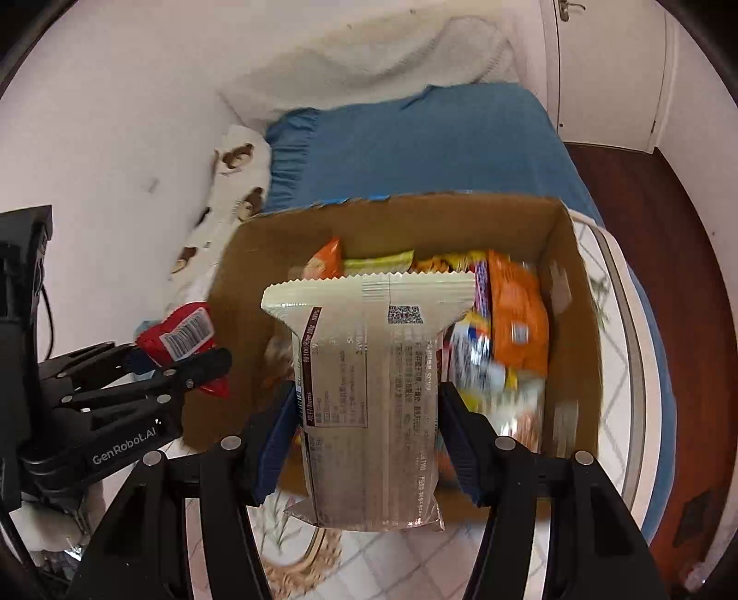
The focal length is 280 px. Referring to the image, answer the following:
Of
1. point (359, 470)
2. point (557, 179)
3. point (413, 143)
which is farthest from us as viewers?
point (413, 143)

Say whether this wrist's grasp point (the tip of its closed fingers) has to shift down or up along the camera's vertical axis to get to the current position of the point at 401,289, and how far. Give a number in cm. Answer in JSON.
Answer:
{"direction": "up", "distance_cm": 4.4}

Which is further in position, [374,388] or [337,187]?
[337,187]

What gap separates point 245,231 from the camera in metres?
0.315

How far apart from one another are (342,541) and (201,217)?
1454 mm

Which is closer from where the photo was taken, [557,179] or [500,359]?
[500,359]

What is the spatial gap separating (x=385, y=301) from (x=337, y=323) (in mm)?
19

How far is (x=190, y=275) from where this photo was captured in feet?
3.252

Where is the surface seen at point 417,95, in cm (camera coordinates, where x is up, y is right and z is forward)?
(112.0, 24.5, 115.9)

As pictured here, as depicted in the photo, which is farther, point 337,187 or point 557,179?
point 337,187

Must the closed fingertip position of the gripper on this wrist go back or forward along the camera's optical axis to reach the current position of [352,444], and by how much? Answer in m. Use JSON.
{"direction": "back", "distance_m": 0.037}

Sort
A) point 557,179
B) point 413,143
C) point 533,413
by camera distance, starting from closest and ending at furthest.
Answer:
point 533,413 < point 557,179 < point 413,143

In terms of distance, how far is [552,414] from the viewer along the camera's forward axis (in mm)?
205

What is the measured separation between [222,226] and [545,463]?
4.488 feet

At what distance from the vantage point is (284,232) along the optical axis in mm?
313

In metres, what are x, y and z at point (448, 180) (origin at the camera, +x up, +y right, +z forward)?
(0.474, 0.282, 0.934)

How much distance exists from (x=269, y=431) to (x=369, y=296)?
5.8 centimetres

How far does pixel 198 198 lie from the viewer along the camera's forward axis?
1.168 m

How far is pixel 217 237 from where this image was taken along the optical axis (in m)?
1.113

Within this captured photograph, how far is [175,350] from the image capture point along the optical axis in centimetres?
20.8

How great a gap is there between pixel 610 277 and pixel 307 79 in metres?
1.627

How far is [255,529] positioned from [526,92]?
5.760ft

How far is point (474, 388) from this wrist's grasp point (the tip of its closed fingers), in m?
0.151

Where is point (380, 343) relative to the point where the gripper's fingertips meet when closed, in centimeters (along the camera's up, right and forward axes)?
(2.6, 0.2, -3.3)

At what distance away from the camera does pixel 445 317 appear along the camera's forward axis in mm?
100

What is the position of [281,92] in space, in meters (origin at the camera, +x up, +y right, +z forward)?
(1.232, -0.501, 1.199)

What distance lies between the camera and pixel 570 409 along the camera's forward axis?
17.8 centimetres
